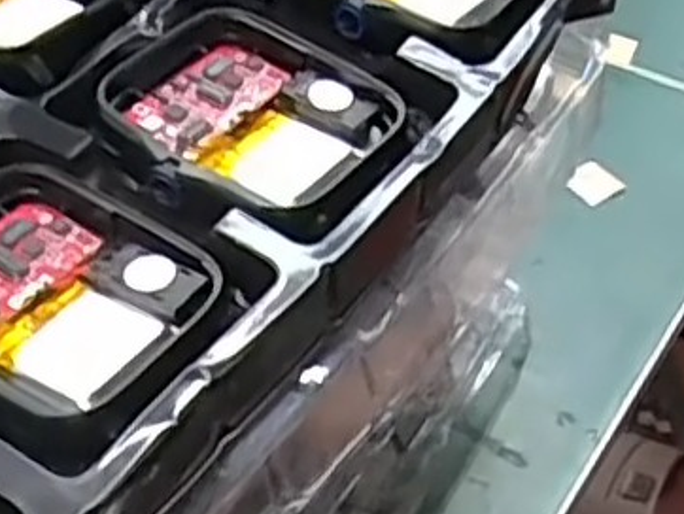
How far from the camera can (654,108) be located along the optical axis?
39.0 cm

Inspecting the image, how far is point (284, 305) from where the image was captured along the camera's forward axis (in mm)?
157

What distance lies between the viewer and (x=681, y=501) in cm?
108.5

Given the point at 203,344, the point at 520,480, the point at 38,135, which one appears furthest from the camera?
the point at 520,480

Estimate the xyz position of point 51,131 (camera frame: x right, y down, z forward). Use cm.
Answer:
(-4.5, -1.9, 17.8)

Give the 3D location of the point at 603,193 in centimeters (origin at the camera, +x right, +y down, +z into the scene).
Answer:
(8.1, -1.9, 36.7)

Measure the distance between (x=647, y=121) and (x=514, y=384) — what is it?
120mm

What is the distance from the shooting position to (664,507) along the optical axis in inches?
42.83

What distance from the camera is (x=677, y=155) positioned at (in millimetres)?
378

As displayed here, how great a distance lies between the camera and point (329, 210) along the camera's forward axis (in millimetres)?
171

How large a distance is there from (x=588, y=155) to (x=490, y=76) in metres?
0.189

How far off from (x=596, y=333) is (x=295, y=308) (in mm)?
181

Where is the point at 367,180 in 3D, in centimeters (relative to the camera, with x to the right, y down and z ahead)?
(0.4, -1.1, 17.5)

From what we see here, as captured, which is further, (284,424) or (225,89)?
(225,89)

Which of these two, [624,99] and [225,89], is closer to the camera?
[225,89]

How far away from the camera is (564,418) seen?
298 mm

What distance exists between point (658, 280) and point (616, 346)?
0.031 meters

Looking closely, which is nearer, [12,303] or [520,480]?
[12,303]

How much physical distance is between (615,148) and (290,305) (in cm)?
23.7

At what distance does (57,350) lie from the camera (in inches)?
6.01

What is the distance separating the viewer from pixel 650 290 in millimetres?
337

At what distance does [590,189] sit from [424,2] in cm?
17.0

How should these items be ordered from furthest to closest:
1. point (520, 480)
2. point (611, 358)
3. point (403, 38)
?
point (611, 358) → point (520, 480) → point (403, 38)
